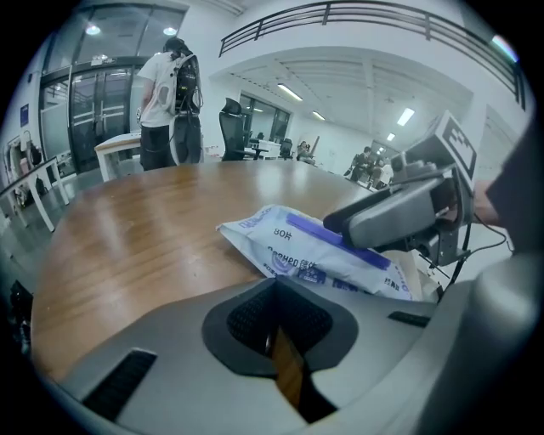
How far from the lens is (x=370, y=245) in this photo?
7.5cm

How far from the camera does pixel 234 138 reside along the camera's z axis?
4.340 ft

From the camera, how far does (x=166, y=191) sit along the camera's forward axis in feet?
0.636

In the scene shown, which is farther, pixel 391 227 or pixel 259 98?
pixel 259 98

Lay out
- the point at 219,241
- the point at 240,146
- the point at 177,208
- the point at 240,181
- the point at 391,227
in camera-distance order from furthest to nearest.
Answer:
the point at 240,146
the point at 240,181
the point at 177,208
the point at 219,241
the point at 391,227

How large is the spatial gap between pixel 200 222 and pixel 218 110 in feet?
14.871

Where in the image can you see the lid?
[327, 236]

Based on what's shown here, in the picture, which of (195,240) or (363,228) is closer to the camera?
(363,228)

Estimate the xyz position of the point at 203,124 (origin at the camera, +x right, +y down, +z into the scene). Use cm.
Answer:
(-199.5, -260.0, 293.8)

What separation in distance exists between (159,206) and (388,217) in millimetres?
267

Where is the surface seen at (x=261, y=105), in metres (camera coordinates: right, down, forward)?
(-0.490, -4.448, 4.246)

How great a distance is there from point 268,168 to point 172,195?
1.092 feet

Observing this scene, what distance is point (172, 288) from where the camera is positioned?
82mm

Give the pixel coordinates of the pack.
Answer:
(293, 255)

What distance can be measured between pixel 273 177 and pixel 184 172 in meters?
0.247

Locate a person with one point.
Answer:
[162, 93]

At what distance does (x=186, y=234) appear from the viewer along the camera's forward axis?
0.133 meters

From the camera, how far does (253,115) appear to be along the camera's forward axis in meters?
4.310

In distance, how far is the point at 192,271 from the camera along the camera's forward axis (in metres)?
0.101

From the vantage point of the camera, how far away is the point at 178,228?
0.444ft
